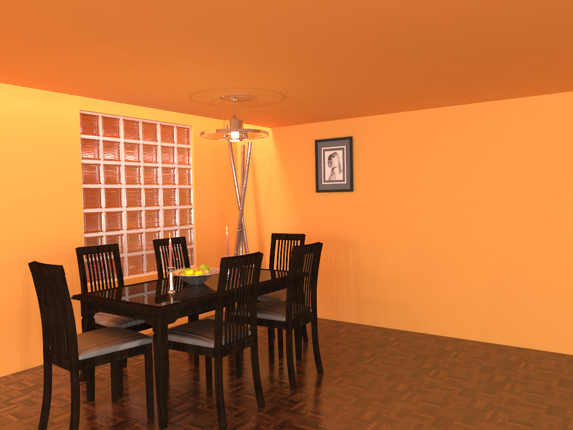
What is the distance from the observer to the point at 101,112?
3628 mm

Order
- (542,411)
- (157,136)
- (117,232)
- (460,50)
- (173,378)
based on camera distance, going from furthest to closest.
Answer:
(157,136), (117,232), (173,378), (542,411), (460,50)

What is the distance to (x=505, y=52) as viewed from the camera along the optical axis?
2271 millimetres

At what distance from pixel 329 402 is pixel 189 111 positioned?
2.24 meters

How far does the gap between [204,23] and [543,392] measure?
2.49 m

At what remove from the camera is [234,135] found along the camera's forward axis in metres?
3.13

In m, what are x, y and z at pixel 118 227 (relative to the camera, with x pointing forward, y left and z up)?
(3.78, 1.28, -0.10)

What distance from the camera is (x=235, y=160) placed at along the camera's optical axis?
15.9 feet

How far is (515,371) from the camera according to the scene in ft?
9.77

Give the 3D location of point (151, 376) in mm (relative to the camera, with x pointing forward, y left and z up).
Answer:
(2433, 663, -792)

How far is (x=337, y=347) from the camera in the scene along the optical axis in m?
3.52

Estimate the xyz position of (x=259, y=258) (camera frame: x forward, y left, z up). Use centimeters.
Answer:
(247, 14, -22)

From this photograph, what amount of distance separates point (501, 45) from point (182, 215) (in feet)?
9.55

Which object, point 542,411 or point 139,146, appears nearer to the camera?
point 542,411

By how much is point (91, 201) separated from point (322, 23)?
240cm

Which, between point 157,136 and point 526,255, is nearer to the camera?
point 526,255

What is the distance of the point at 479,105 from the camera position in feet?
11.6

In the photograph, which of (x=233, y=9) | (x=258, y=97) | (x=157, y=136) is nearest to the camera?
(x=233, y=9)

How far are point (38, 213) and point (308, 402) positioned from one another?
6.91 feet

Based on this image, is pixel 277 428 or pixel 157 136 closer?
pixel 277 428

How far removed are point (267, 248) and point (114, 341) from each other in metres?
2.46

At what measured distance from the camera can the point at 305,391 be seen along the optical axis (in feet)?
8.97

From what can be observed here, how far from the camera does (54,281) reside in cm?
217
